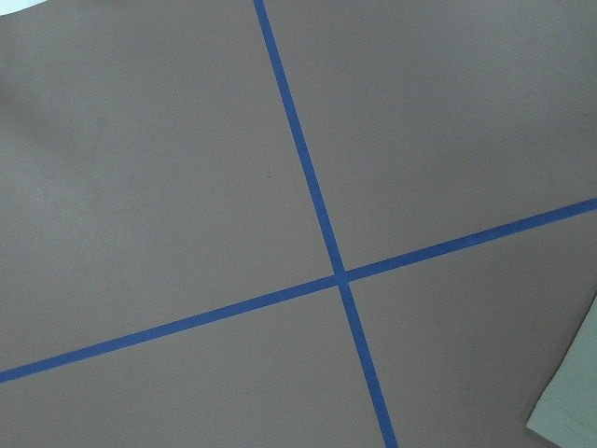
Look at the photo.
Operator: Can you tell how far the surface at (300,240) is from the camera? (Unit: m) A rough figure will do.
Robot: The distance between the lens and the surface at (300,240) is 0.40 metres.
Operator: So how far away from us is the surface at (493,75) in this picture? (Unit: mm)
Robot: The z-distance from the camera to the surface at (493,75) is 412 millimetres.
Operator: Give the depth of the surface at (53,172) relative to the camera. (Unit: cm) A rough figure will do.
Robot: The surface at (53,172) sits 45 centimetres from the camera.
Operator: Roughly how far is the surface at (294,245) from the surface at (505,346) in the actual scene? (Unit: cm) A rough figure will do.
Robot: The 3D distance between the surface at (294,245) and the surface at (505,346) comes to 20 centimetres.
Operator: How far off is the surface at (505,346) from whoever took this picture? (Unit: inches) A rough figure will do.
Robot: Seen from the camera, the surface at (505,346) lies at a depth of 14 inches.
